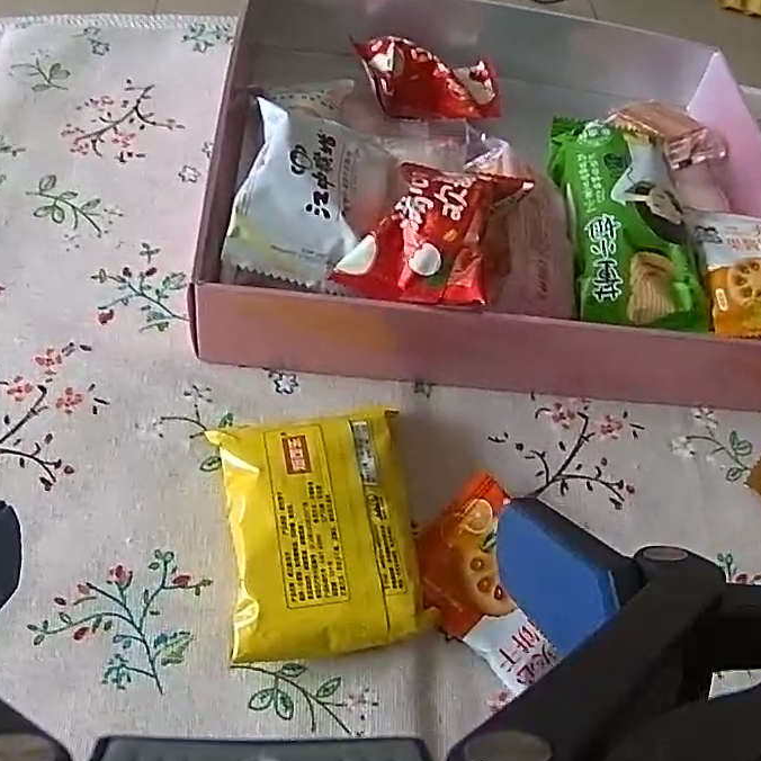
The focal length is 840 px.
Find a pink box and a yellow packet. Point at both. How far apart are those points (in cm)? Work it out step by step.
Pink box: at (298, 25), depth ≈ 38.8 cm
Yellow packet: at (318, 497), depth ≈ 24.2 cm
Offset across the image ≈ 19.3 cm
Depth offset = 38.8 - 24.2 = 14.6 cm
Distance = √(offset across the image² + depth offset²) = √(19.3² + 14.6²) = 24.2 cm
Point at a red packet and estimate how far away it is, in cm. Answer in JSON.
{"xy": [411, 80], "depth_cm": 36.2}
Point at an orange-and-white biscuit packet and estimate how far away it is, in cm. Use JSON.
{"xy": [455, 553], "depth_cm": 24.9}
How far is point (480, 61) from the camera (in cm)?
38.9
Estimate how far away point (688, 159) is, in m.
0.348
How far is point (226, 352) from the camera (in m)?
0.290
